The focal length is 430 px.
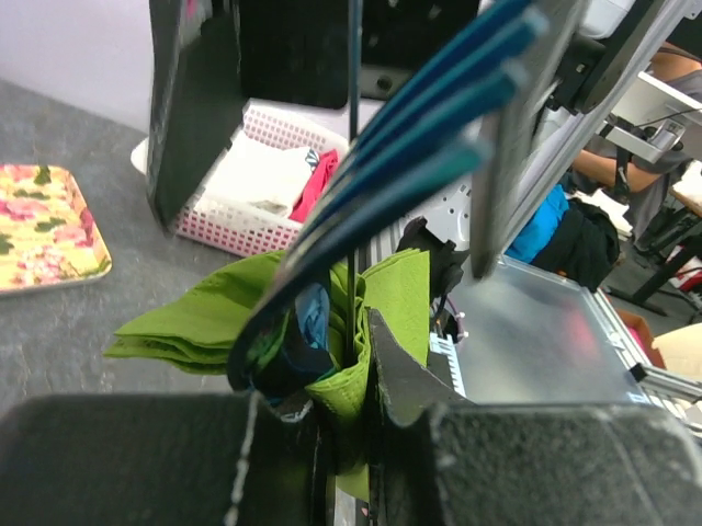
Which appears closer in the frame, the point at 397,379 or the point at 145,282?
the point at 397,379

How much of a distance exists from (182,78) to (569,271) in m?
0.987

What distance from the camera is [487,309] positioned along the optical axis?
29.24 inches

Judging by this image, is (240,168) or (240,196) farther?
(240,168)

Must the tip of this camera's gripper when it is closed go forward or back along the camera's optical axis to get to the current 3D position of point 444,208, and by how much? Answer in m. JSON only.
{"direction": "forward", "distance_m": 0.376}

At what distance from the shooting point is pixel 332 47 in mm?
156

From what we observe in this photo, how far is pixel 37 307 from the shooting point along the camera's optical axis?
416 millimetres

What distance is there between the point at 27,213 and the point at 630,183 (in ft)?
5.127

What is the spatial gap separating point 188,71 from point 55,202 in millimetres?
520

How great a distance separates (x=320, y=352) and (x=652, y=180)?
5.357 ft

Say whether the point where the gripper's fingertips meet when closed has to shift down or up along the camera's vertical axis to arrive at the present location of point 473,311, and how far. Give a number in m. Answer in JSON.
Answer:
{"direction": "down", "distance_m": 0.060}

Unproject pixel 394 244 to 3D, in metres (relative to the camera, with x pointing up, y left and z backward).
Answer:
(0.030, -0.055, -0.647)

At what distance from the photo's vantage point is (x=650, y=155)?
2.923 feet

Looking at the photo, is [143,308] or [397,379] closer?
[397,379]

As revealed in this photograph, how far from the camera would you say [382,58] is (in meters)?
0.168

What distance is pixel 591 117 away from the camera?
739mm

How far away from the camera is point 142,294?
47.8 centimetres

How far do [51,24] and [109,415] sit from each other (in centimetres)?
89.6

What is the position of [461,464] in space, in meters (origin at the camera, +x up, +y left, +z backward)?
(-0.014, -0.007, -0.031)

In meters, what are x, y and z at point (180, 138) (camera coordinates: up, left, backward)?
(0.036, 0.051, -0.123)

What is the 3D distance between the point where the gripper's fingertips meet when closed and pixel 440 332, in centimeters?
51.1

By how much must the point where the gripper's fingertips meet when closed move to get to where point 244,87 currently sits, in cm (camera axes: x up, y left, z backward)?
(8.9, 4.3, -2.0)

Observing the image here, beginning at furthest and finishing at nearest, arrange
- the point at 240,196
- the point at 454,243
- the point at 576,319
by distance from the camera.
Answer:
the point at 576,319, the point at 240,196, the point at 454,243

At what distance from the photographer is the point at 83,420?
0.033m

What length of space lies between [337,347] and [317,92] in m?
0.107

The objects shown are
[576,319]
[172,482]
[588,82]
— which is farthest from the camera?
[576,319]

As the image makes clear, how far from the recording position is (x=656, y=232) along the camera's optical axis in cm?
342.5
